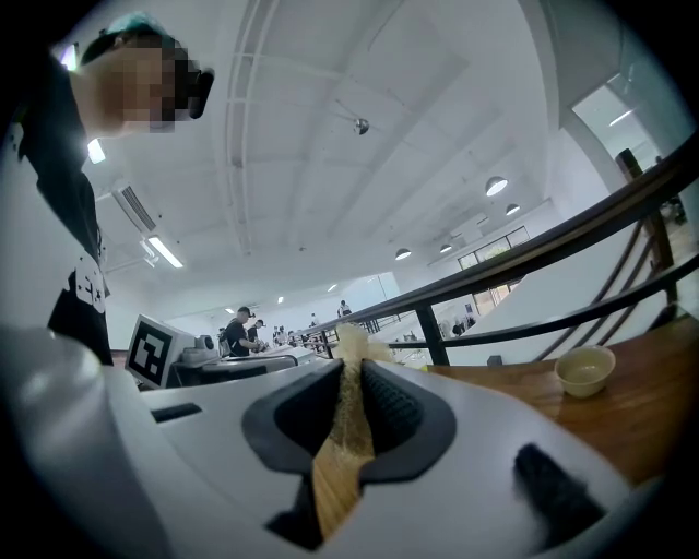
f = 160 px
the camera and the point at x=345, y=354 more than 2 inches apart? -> yes
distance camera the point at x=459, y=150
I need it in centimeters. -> About 263.3 centimeters from the camera.
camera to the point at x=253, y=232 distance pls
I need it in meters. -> Its depth is about 3.465 meters.
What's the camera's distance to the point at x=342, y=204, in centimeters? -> The camera is 379.5 centimeters from the point at x=342, y=204.
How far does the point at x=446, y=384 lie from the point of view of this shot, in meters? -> 0.065 meters or so.
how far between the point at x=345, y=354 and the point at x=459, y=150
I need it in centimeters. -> About 445.4 centimeters apart.
